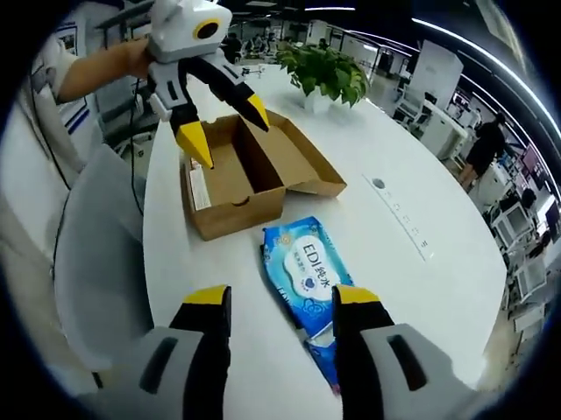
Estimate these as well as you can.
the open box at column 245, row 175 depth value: 0.425 metres
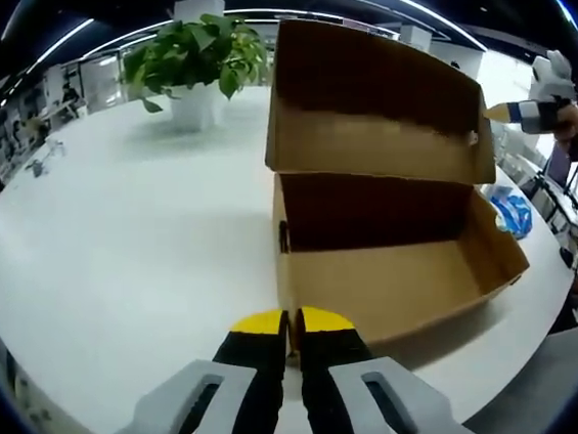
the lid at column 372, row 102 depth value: 0.199 metres
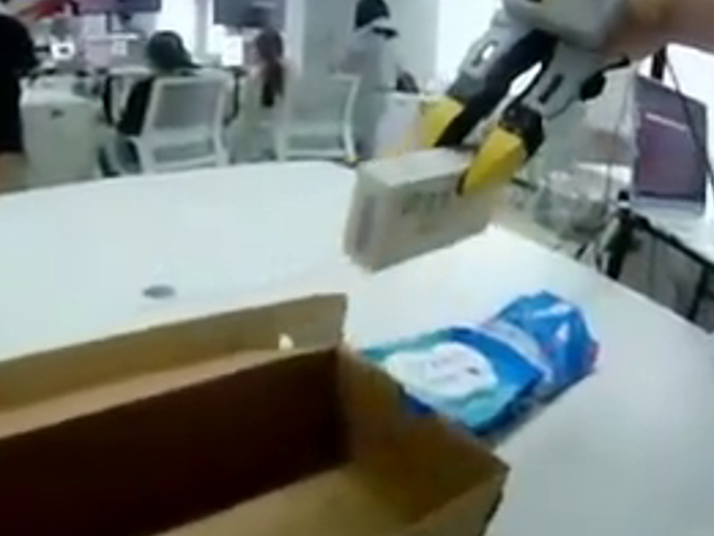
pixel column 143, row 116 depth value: 2.568 metres
